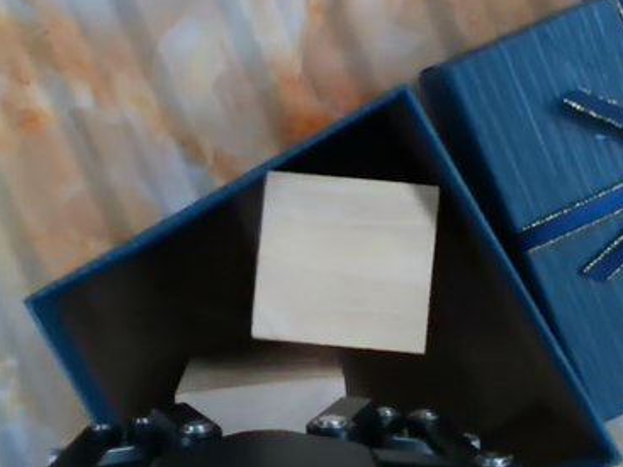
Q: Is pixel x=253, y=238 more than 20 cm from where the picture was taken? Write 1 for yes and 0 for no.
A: 1
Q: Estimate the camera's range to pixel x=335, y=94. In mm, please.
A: 322 mm, roughly.
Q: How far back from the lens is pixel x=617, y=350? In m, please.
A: Maybe 0.302 m.
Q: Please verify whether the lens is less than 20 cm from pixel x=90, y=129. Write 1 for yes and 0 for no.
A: 0
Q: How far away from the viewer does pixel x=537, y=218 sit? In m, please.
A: 0.297 m from the camera.
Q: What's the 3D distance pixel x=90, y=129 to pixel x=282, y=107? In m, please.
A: ~0.081 m
